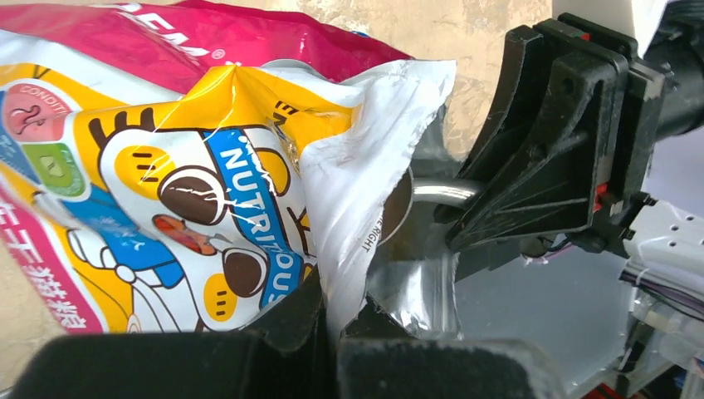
1. quick check: the spot at (609, 27) or the spot at (646, 362) closer to cam?
the spot at (609, 27)
2. If you measured from the camera, would the spot at (488, 314) or the spot at (535, 153) be closer?
the spot at (535, 153)
3. Which is nearest the camera out of the spot at (506, 198) and the spot at (154, 142)?
the spot at (154, 142)
4. How far is the spot at (499, 206) from me, looking through this camera? Give it in mm.
202mm
5. The spot at (609, 27) from the spot at (154, 142), distance? Give it in mm.
203mm
6. The spot at (535, 153) from the spot at (488, 314), distance? Give it in mm.
471mm
